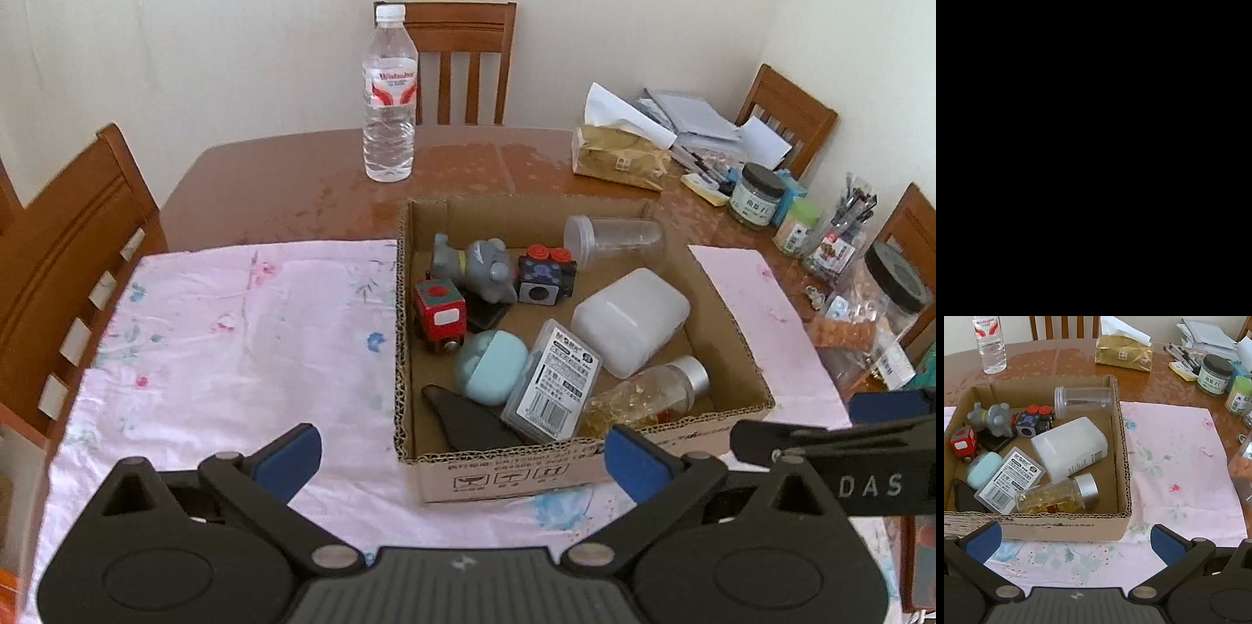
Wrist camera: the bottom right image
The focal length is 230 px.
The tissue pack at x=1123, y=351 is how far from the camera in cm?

The tissue pack at x=1123, y=351 is at a depth of 46.5 cm.

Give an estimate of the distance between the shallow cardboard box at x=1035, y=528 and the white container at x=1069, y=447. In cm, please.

The direct distance between the shallow cardboard box at x=1035, y=528 and the white container at x=1069, y=447 works out to 10.6 cm.

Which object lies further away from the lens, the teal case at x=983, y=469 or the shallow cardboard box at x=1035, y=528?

From the camera's viewpoint, the farther of the teal case at x=983, y=469 and the shallow cardboard box at x=1035, y=528 is the teal case.

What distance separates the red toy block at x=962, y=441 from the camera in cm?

The camera is separated from the red toy block at x=962, y=441 by 27.5 cm.

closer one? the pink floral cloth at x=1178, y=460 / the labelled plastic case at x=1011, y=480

Between the pink floral cloth at x=1178, y=460 and the labelled plastic case at x=1011, y=480, the one closer to the camera is the labelled plastic case.

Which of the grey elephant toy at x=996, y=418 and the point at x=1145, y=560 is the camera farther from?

Depth comparison of the grey elephant toy at x=996, y=418 and the point at x=1145, y=560: the farther is the grey elephant toy at x=996, y=418.

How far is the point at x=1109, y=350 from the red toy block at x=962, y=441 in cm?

The actual distance between the point at x=1109, y=350 and the red toy block at x=962, y=441 is close to 37.0 cm.

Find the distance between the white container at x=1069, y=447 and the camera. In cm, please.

The distance from the camera to the white container at x=1069, y=447 comes out to 28.0 cm.

